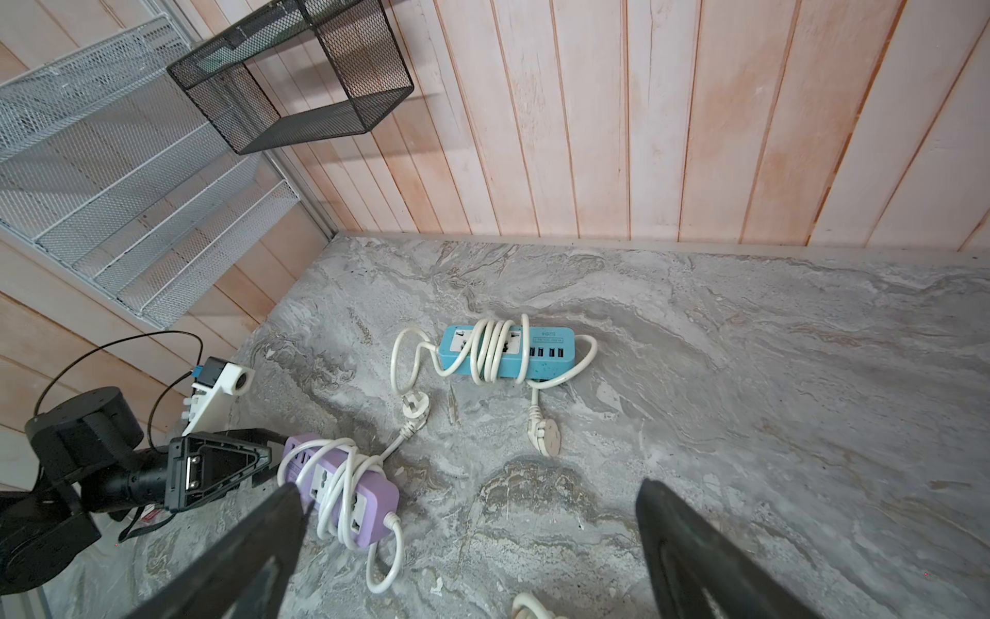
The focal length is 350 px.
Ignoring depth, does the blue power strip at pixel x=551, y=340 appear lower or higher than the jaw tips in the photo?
Higher.
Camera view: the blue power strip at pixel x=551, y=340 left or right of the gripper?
right
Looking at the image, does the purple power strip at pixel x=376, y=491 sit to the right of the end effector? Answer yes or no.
No.
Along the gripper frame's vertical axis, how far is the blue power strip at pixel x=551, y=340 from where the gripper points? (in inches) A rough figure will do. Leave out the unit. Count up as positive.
-5
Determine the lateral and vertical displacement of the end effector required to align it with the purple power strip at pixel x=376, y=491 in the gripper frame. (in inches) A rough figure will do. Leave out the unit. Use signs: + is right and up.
(-4, -9)
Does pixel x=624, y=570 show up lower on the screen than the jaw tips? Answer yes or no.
Yes.
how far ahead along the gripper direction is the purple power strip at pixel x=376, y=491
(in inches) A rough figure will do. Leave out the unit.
7
